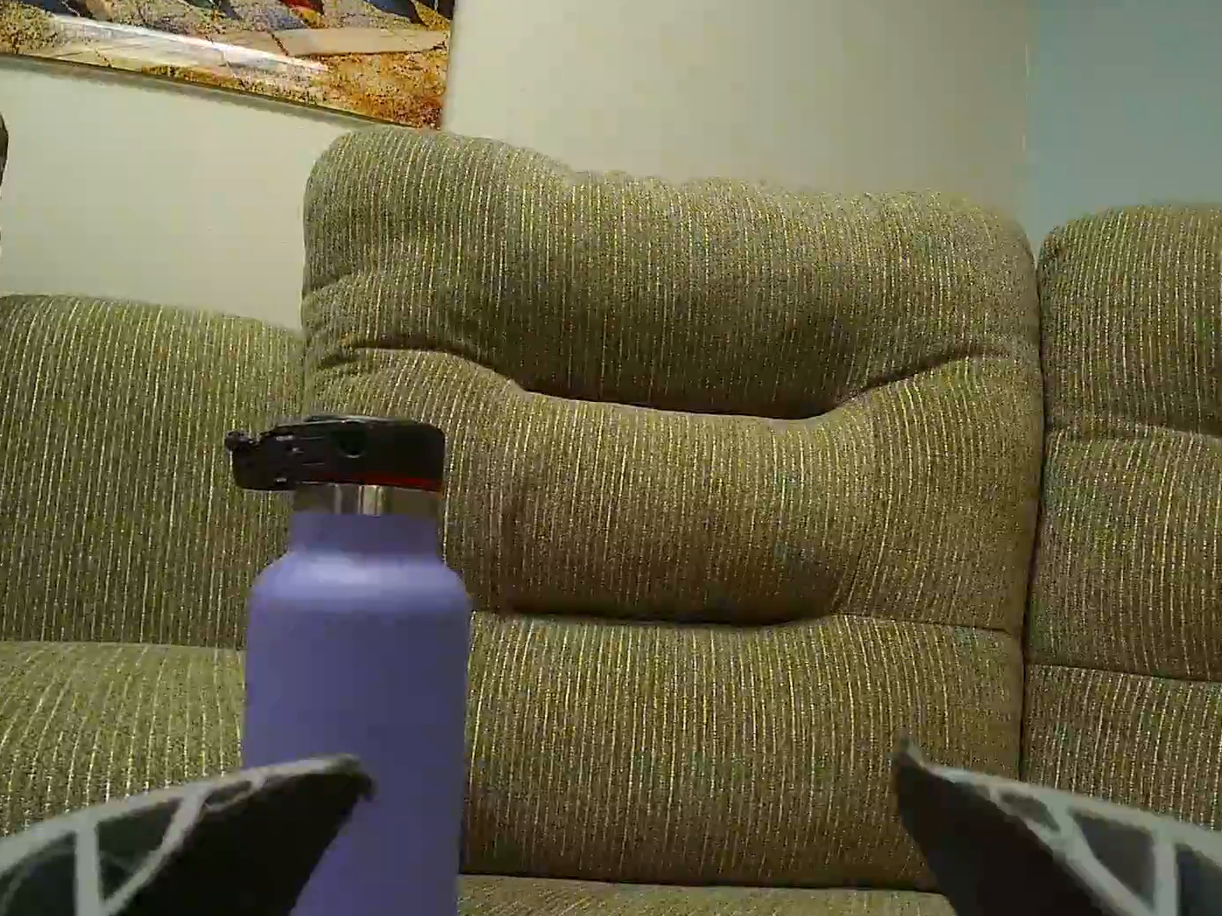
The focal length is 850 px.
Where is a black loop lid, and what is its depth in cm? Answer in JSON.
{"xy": [317, 450], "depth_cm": 26.0}
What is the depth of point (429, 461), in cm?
27.1
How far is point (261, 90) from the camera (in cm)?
105.0
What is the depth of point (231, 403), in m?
0.785
